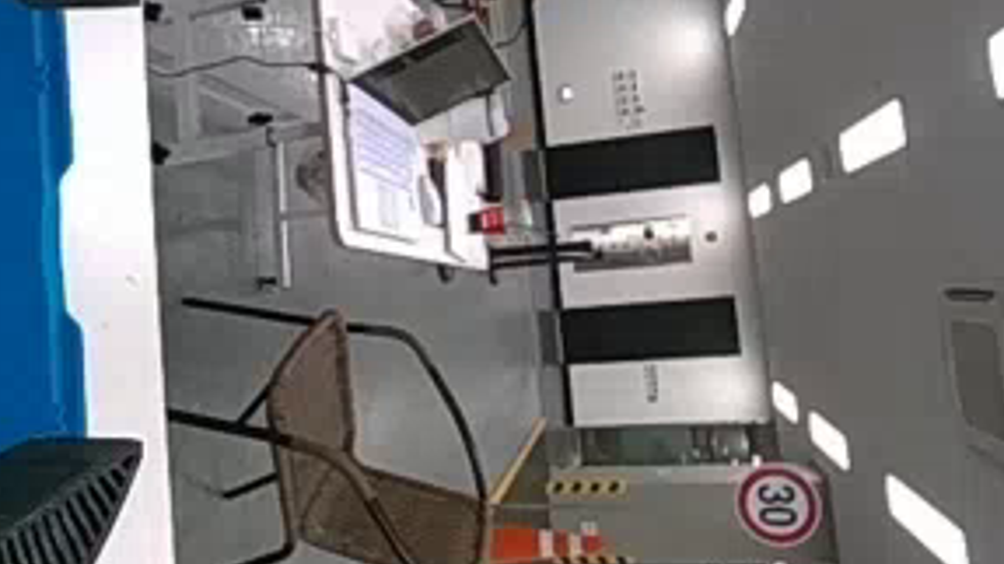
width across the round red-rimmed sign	0.4 m
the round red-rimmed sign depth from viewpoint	4.4 m
